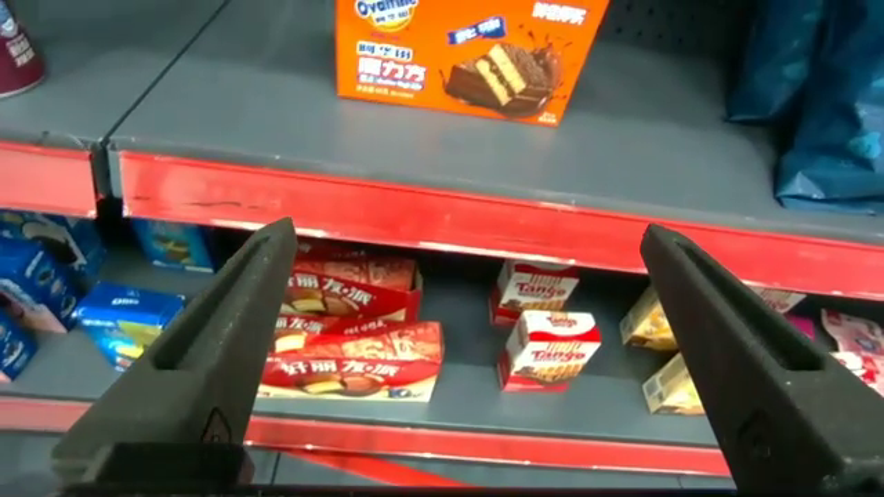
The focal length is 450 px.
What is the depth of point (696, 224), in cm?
32.1
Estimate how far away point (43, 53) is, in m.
0.33
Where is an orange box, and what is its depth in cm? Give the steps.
Position in the image: (470, 55)
Opposite edges: (336, 63), (584, 63)
Size in the image = 584 − 336 = 248 px
Physical size ≈ 18.1 cm
Distance = focal length × physical size / size in the image = 450 × 18.1 / 248 = 32.8 cm
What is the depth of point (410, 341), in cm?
56.1
